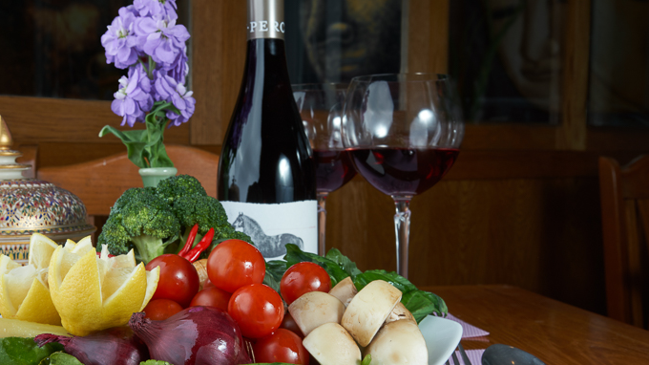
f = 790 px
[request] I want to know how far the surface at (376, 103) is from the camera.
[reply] Close to 0.634 m.
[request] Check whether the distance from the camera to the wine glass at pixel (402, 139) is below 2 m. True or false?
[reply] True
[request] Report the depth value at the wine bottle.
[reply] Around 0.768 m.
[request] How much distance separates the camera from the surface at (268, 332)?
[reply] Somewhere near 0.437 m.
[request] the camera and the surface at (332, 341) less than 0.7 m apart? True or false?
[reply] True
